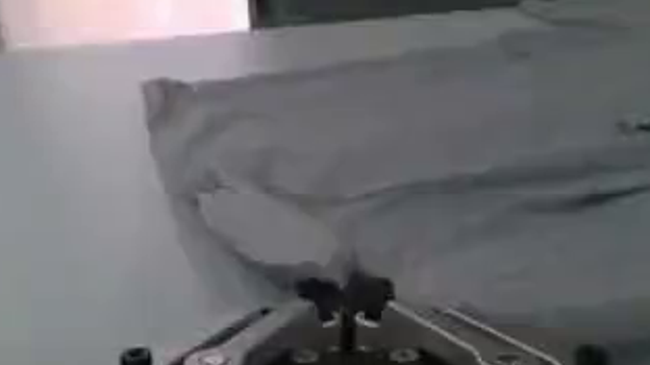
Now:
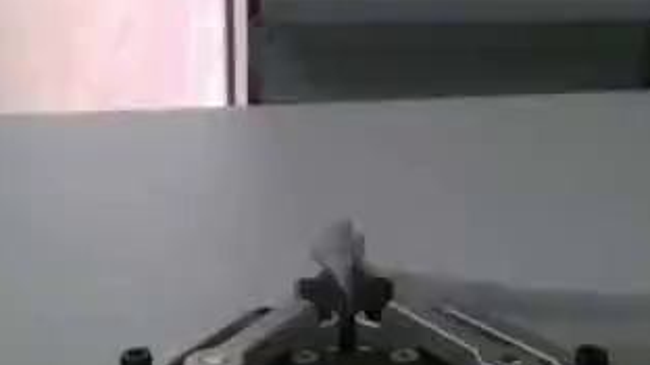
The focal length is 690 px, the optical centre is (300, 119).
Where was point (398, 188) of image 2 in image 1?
[334, 70]
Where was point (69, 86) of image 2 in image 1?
hidden
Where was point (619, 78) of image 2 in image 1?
hidden
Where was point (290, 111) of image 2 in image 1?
[264, 32]
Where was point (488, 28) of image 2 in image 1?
out of view
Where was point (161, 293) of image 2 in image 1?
[152, 130]
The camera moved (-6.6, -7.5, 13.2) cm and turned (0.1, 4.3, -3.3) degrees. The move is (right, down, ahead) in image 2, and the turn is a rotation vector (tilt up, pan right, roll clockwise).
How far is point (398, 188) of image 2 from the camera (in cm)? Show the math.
Match in image 1: (334, 70)
Lens distortion: small
With the camera's turn undone = (334, 70) rotated by (-0.1, -4.3, 3.3) degrees = (285, 72)
Parallax in y = 72 - 188 = -116 px
Pixels from centre = 72 - 119 = -47 px
Depth = (focal length * move down - pixels from centre * move ahead) / parallax = (690 * (-7.5) - (-47) * 13.2) / (-116) = (-5175 - (-620.4)) / (-116) = -4554.6 / (-116) = 39.3 cm
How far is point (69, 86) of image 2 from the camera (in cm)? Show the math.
Match in image 1: hidden, so can't triangulate
Depth by eye: about 162.5 cm
